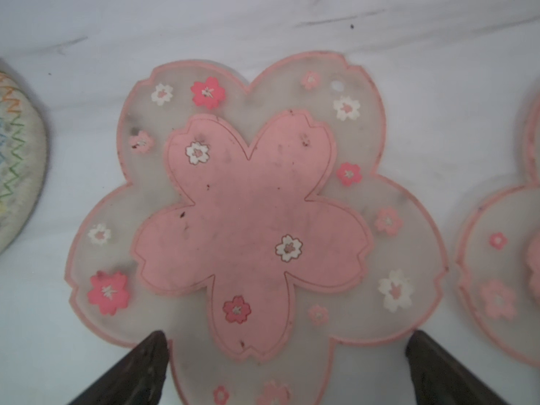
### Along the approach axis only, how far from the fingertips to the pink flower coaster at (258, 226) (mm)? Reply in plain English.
The pink flower coaster at (258, 226) lies ahead of the gripper tips, along the gripper axis, by 28 mm.

